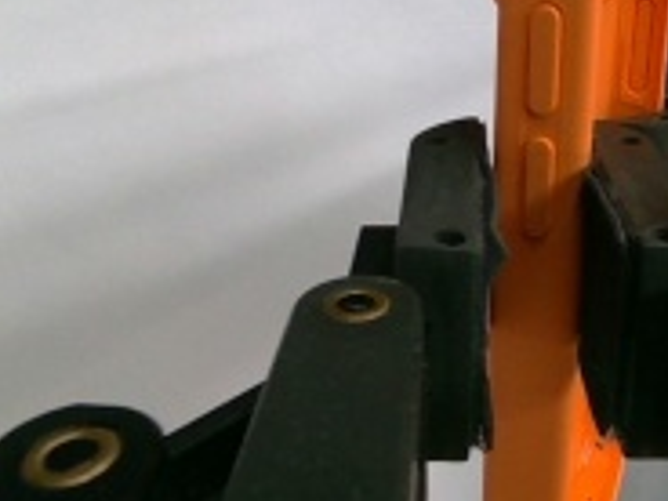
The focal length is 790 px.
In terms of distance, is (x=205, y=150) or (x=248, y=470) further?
(x=205, y=150)

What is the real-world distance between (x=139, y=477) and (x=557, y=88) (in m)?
0.06

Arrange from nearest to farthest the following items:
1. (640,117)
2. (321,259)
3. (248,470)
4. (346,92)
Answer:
(248,470) → (640,117) → (321,259) → (346,92)

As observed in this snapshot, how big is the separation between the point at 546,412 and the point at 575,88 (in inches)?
1.80

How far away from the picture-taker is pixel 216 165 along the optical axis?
0.29 metres

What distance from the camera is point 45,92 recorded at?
26.9 cm

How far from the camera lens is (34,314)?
22.6cm

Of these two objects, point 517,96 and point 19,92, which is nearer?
point 517,96

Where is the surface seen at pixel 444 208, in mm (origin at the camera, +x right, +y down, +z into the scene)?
(13, -5, 90)

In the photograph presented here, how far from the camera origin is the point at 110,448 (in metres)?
0.07

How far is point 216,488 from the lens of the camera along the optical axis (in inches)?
2.84

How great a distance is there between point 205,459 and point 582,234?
0.05 meters

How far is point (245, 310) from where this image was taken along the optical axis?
262mm

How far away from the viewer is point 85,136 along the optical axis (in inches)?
10.53

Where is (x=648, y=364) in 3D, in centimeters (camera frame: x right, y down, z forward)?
(3.3, 1.2, 8.1)

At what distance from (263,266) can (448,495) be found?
0.320ft

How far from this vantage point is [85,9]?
0.981 feet

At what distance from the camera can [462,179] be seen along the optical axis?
96 mm

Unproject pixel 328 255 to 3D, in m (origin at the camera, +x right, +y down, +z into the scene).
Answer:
(-0.001, 0.002, 0.295)

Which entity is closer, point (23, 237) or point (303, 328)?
point (303, 328)

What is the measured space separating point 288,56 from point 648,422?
0.956 ft

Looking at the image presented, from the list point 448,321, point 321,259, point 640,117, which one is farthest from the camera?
point 321,259

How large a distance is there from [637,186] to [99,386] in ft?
0.56
